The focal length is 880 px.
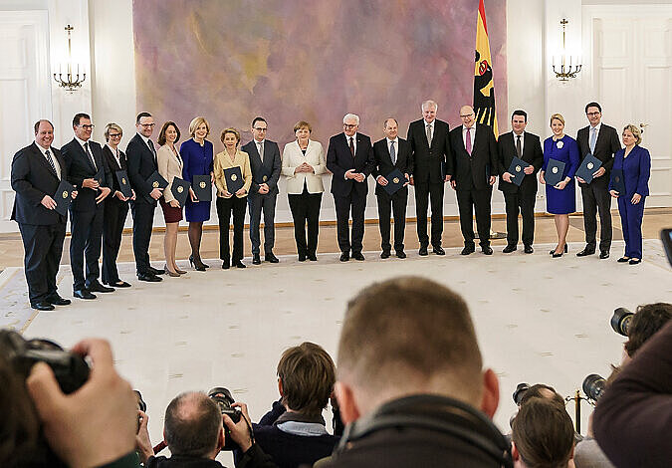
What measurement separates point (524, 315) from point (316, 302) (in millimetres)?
1850

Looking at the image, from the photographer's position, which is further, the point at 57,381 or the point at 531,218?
the point at 531,218

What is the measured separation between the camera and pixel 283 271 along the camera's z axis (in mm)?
9406

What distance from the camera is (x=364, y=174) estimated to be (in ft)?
33.2

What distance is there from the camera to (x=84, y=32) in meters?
12.6

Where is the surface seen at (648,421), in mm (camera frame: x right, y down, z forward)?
(327, 196, 916)

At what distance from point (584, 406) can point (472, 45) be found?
928 centimetres

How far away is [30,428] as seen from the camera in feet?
2.25

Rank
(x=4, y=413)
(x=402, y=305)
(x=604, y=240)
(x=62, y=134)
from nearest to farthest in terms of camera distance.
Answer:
(x=4, y=413)
(x=402, y=305)
(x=604, y=240)
(x=62, y=134)

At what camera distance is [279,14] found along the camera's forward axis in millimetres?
13086

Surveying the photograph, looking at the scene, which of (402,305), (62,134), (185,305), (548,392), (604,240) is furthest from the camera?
(62,134)

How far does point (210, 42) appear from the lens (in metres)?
13.0

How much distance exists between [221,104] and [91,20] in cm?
221

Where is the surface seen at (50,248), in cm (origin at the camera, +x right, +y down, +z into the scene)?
(-258, 13, 790)

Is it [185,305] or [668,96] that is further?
[668,96]

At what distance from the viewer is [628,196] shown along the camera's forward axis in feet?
30.9

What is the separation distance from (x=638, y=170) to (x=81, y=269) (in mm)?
5854

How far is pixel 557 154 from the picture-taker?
10.0m

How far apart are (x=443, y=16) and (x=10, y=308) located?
26.9 ft

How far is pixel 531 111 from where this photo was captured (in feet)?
44.6

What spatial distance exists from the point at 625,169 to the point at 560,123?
0.93 m

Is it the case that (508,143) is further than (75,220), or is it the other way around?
(508,143)

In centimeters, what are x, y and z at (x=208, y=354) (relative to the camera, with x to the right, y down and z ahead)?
(-90, 85, 616)
